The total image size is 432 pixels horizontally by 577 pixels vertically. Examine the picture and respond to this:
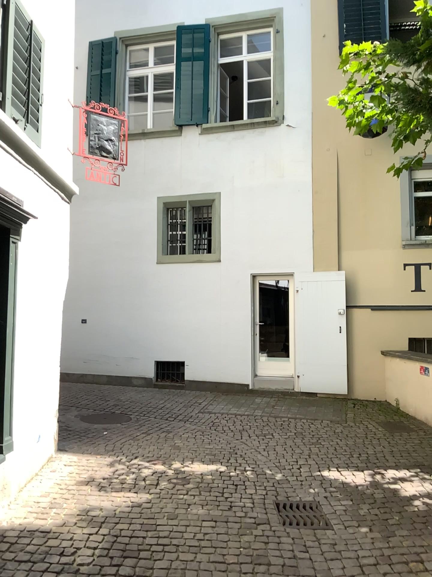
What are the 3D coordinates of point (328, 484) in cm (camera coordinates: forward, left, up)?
(440, -102, -181)

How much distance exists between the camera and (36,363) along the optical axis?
4.38 metres

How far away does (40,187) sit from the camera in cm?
444

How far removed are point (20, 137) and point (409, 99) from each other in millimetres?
3255

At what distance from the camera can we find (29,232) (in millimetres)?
4230

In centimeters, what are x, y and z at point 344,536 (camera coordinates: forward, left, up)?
(340, -90, -177)

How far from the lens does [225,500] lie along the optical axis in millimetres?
3994

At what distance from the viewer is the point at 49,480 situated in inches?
166

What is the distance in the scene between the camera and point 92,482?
4227mm

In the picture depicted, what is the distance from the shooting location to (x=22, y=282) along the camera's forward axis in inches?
166

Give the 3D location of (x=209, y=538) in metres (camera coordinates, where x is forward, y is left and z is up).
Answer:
(3.32, 0.05, -1.74)

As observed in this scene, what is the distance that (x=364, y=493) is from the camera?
4.18 metres

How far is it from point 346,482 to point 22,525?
110 inches

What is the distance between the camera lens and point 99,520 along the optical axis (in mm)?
3494
